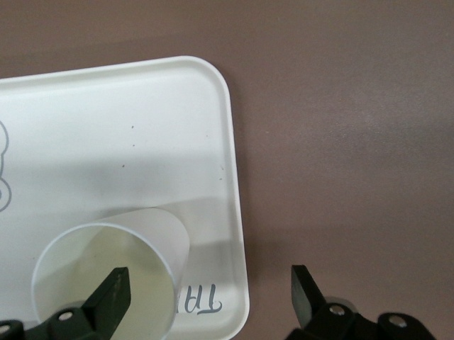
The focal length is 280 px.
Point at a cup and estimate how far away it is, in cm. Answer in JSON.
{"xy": [145, 241], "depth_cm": 14.0}
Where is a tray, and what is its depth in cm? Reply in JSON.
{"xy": [106, 141], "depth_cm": 21.7}
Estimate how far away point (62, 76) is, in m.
0.212
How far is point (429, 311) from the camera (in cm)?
21.5
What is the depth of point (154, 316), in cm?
16.9
